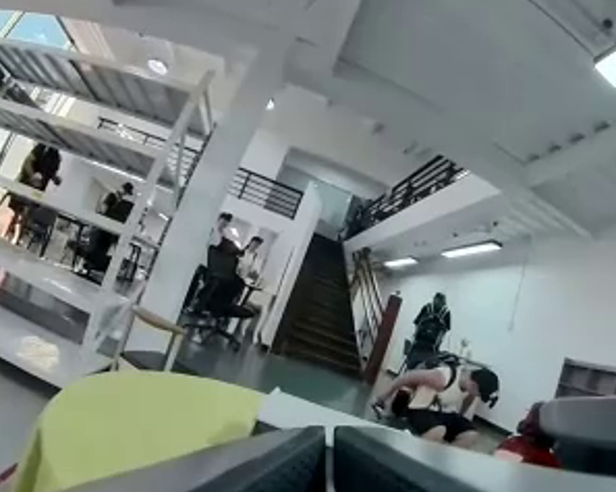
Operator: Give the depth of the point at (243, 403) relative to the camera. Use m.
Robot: roughly 0.61 m
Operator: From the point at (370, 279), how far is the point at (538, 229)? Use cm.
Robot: roughly 232 cm
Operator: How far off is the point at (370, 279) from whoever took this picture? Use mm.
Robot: roughly 4232 mm
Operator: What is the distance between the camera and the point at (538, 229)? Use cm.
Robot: roughly 343 cm
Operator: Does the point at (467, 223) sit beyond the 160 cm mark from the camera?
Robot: yes
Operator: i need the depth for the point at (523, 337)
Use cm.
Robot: roughly 312 cm
